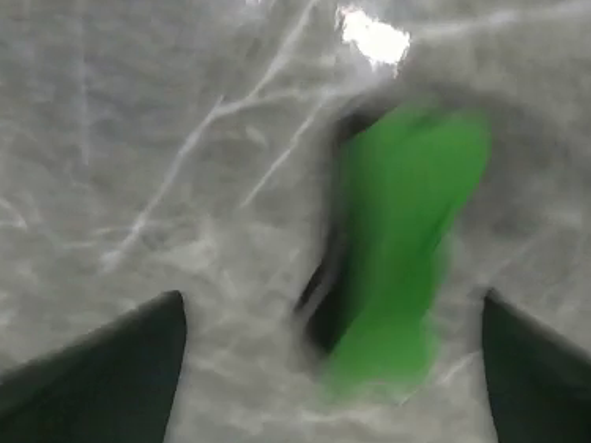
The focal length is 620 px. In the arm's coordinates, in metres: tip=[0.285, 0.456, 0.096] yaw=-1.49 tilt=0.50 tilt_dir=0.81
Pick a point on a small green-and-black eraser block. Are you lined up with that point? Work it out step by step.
Small green-and-black eraser block: pixel (396, 241)
Spot straight below the gripper: (341, 290)
Error right in the picture ≈ 0.009 m
Error up in the picture ≈ 0.006 m
Picture right, in the arm's axes = (cos(yaw), sin(yaw)) = (cos(-1.49), sin(-1.49)) = (0.081, -0.997)
Picture up, in the arm's axes = (-sin(yaw), cos(yaw)) = (0.997, 0.081)
Move = error right · picture right + error up · picture up = 0.009 · (0.081, -0.997) + 0.006 · (0.997, 0.081) = (0.007, -0.008) m
New position = tip + move = (0.285, 0.456) + (0.007, -0.008) = (0.292, 0.448) m
Distance to move = √(0.007² + (-0.008)²) = 0.011 m
Lined up (within 0.02 m)? 0.011 < 0.02, so yes
